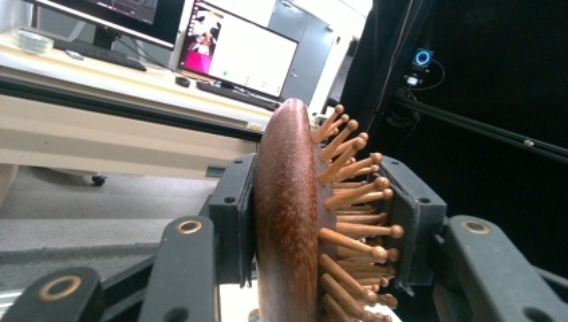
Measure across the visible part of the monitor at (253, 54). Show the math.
Actual size ≈ 61.1 cm
Edges: (187, 33), (290, 66)
Size in pixels = √((290 − 187)² + (66 − 33)²) = 108 px
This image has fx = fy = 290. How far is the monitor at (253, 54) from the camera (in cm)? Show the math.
Distance = focal length × actual size / size in pixels = 290 × 61.1 / 108 = 164.1 cm
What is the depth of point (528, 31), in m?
1.03
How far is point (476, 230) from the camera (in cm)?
7.0
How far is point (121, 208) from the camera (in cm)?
155.2
